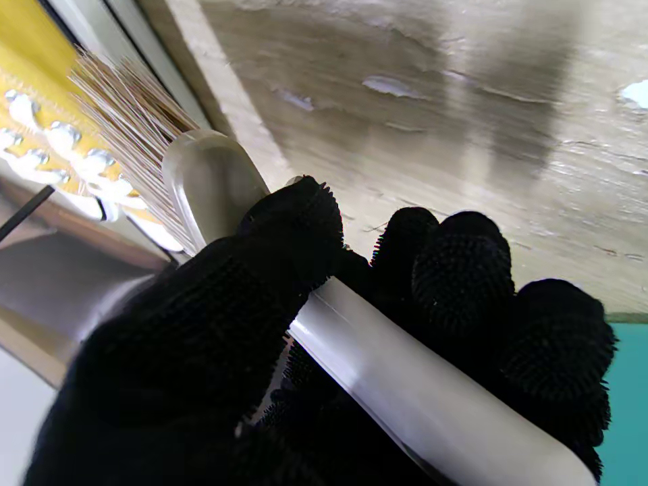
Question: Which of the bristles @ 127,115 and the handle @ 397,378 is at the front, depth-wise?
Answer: The handle, by the look of it.

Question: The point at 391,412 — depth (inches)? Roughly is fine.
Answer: 3 inches or so.

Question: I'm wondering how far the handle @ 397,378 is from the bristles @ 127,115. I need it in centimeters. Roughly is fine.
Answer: About 12 centimeters, straight-line.

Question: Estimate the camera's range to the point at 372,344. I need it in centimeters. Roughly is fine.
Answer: The camera is 8 centimeters from the point at 372,344.

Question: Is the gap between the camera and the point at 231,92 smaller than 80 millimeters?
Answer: no

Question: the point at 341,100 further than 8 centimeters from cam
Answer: yes

